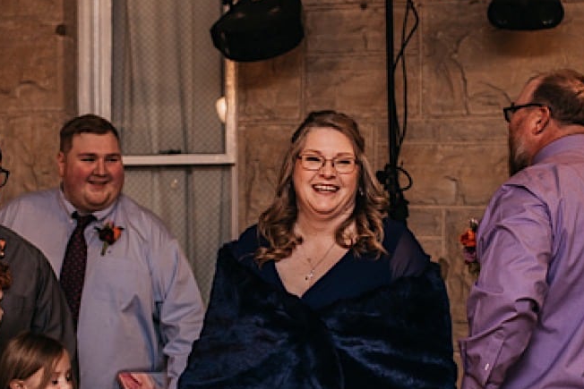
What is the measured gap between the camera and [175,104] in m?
5.32

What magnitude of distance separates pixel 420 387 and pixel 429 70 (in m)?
2.08

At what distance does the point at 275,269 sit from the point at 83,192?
1.31 meters

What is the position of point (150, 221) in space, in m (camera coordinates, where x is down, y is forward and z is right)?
(0.09, 4.47, -0.45)

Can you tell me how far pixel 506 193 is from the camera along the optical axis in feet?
11.2

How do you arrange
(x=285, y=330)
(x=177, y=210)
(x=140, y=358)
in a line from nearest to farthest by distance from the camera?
(x=285, y=330) < (x=140, y=358) < (x=177, y=210)

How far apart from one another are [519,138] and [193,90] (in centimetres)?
193

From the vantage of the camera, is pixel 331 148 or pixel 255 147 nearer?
pixel 331 148

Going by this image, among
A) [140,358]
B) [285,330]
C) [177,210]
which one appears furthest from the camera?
[177,210]

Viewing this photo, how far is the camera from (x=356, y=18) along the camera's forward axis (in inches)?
197

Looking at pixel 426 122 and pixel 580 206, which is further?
pixel 426 122

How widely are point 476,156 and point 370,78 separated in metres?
0.46

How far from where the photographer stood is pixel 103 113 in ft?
17.6

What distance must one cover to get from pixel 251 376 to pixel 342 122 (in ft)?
1.99

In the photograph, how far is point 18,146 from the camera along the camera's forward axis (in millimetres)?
5202

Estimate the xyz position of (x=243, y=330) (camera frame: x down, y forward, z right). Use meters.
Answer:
(0.31, 3.14, -0.11)

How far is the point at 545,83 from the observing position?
11.8 ft

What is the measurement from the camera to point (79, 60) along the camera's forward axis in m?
5.32

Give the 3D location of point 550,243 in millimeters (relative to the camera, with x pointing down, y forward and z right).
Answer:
(116, 3299, 606)

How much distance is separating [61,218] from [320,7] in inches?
50.3

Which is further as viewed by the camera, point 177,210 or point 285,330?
point 177,210

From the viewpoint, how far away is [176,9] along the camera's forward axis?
17.5 feet

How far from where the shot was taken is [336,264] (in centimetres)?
313
